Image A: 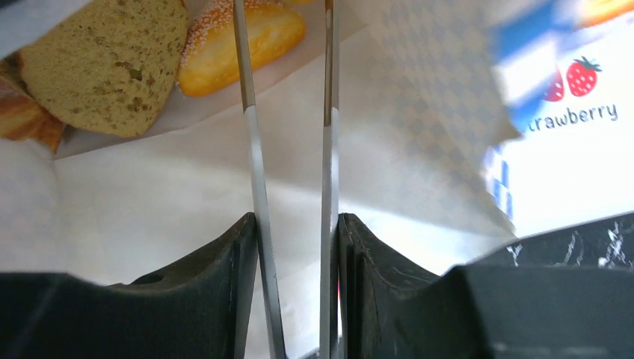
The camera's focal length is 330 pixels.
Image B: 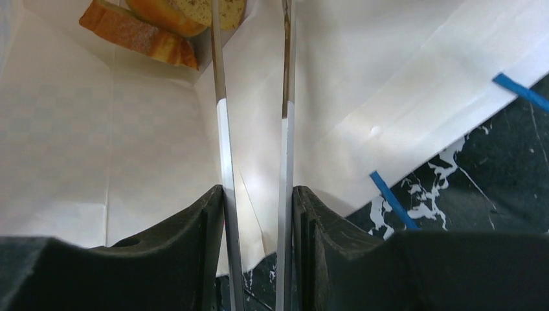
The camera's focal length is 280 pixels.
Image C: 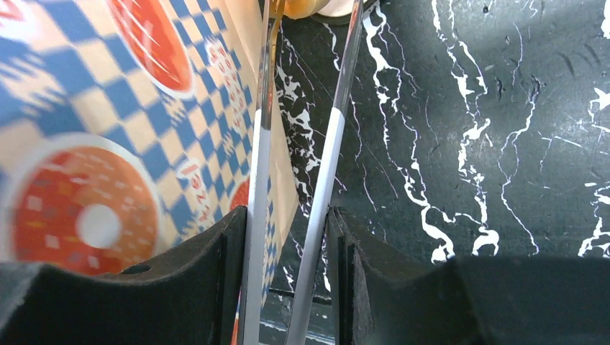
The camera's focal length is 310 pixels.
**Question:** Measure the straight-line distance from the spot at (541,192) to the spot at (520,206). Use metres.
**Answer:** 0.019 metres.

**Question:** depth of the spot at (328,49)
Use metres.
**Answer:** 0.288 metres.

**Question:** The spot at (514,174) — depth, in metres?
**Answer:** 0.249 metres.

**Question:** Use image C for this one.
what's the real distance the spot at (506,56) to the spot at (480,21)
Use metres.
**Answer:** 0.031 metres.

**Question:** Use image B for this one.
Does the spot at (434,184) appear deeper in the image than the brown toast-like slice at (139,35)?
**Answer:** No.

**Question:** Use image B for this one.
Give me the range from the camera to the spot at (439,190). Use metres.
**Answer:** 0.185 metres.

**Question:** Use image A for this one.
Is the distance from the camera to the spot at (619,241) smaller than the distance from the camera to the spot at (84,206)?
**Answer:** No.

